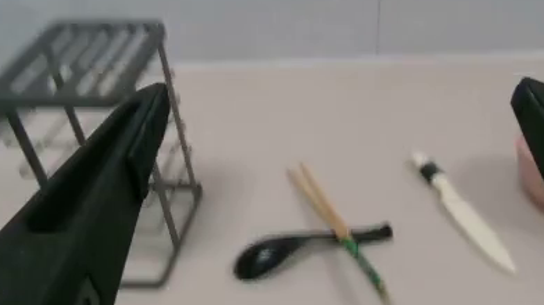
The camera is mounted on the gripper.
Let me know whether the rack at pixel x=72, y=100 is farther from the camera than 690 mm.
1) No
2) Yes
1) No
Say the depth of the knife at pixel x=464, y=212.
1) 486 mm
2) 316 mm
1) 486 mm
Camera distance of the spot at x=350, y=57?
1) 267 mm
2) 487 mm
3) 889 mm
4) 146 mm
3) 889 mm
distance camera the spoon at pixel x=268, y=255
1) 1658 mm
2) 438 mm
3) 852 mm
2) 438 mm
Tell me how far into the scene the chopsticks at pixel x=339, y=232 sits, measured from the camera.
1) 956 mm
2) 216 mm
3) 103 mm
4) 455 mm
4) 455 mm
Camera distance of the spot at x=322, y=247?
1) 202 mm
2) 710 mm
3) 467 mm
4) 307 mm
3) 467 mm
